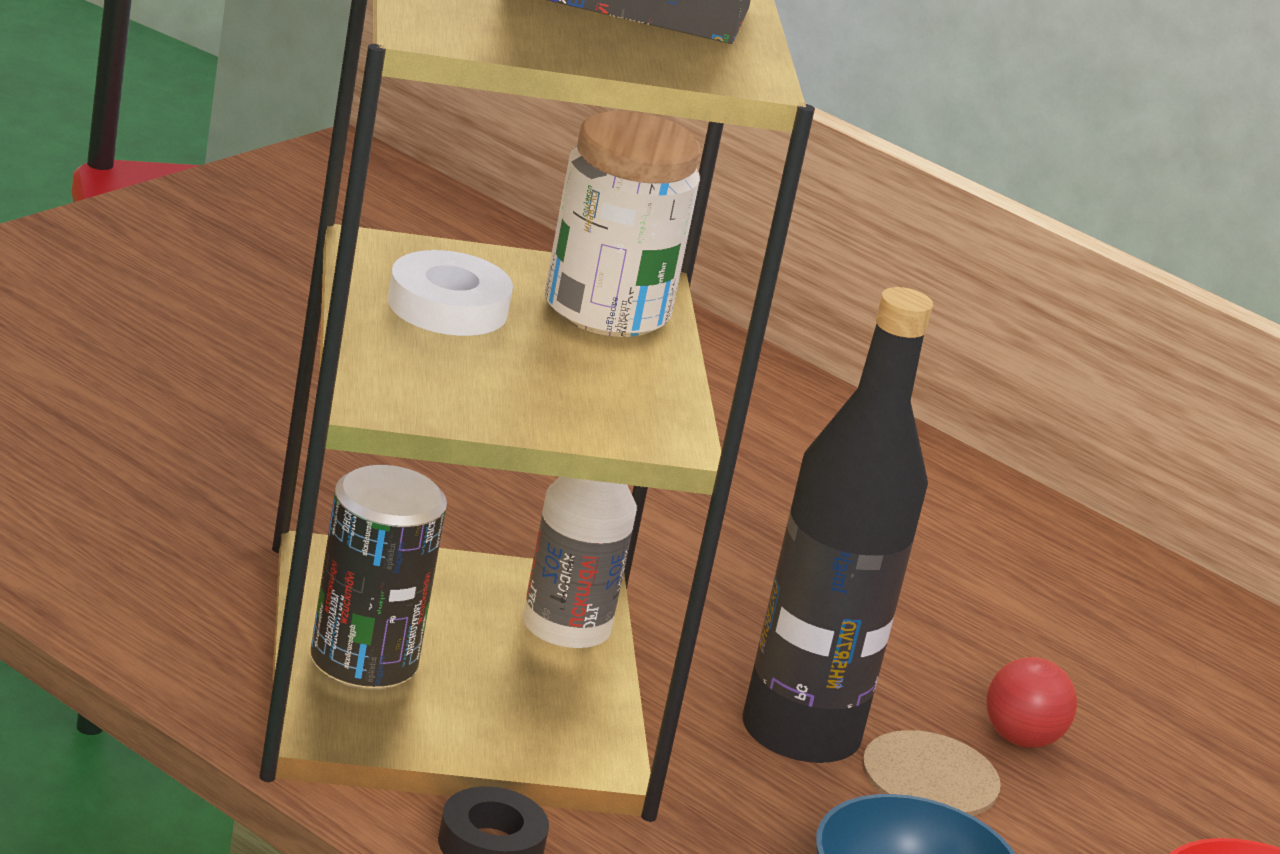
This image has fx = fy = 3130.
- How much is the width of the ball (centimetres)? No need to be exact. Don't use digits.
- six centimetres
- How much jaw opening does the bottle seen at (844, 554) require (centimetres)? No need to be exact. Don't use digits.
- seven centimetres
- how far away is the coaster from the camera in this shot
(in centimetres) No need to be exact. Don't use digits.
- one hundred ninety-two centimetres
- Measure the straight-line distance from the bottle seen at (844, 554) to the jar seen at (623, 223). (in centimetres) No need to be exact. Don't use digits.
- twenty-four centimetres
